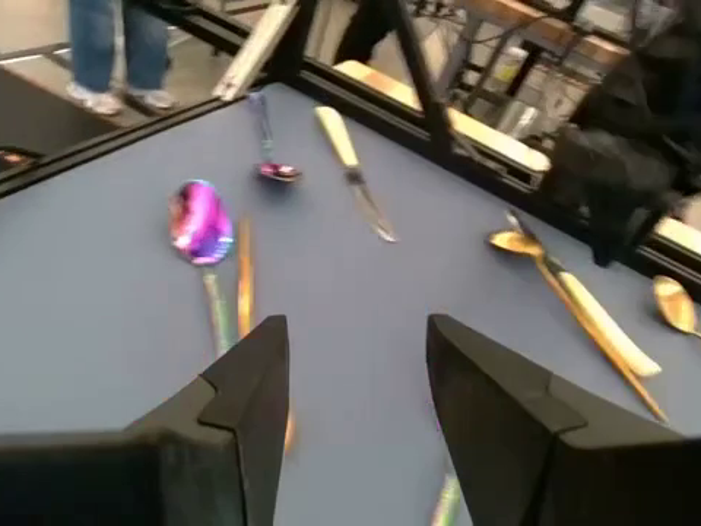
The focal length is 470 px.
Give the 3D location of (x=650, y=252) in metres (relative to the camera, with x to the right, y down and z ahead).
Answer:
(0.316, -0.012, 0.531)

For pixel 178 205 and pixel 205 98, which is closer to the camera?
pixel 178 205

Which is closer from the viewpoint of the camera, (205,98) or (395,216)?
(395,216)

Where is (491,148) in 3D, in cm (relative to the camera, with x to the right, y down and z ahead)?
(17.4, -14.3, 60.9)

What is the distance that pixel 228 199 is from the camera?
0.396m

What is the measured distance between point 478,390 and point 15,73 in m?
2.283

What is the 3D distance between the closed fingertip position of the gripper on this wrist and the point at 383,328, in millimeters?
238

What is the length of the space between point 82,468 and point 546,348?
0.397 m

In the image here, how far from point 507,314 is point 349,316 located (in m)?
0.141

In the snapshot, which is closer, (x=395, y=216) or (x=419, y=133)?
(x=395, y=216)

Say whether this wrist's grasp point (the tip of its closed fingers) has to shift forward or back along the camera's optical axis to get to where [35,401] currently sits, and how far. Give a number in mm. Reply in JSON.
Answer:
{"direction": "forward", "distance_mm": 118}

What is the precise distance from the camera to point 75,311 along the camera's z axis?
0.271 metres

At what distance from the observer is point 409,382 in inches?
12.51

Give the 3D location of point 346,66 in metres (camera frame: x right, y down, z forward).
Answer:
(-0.007, -0.284, 0.687)

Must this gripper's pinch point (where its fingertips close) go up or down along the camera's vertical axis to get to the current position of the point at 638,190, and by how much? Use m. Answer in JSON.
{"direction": "up", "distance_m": 0.061}

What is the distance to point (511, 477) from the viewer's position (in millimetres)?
72

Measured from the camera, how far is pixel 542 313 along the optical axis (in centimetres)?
41.9

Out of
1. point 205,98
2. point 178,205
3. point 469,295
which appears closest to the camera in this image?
point 178,205

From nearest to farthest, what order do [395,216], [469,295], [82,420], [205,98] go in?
[82,420] < [469,295] < [395,216] < [205,98]

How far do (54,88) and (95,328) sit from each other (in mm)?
1992

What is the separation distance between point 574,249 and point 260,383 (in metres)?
0.510

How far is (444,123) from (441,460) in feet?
1.266

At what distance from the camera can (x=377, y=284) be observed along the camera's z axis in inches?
14.90

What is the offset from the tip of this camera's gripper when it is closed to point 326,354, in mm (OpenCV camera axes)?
(-17, 41, 201)

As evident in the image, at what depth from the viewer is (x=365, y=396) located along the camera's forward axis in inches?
11.71

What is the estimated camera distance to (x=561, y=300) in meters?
0.442

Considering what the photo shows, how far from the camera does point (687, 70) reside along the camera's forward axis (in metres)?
0.307
